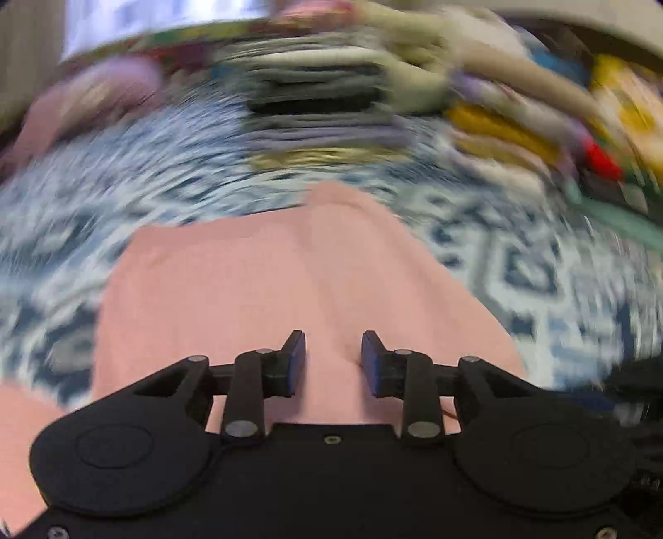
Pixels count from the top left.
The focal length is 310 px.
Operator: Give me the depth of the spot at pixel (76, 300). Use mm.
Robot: Approx. 165 mm.
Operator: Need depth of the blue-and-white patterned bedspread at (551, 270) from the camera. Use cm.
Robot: Approx. 30.1 cm.
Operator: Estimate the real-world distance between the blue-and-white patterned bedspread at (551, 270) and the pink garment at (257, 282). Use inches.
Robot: Approx. 12.8 in.
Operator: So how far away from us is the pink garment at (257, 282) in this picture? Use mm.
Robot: Approx. 203 mm.
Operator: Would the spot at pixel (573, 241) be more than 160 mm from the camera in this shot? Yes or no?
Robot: Yes.
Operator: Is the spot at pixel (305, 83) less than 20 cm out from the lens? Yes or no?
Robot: No.
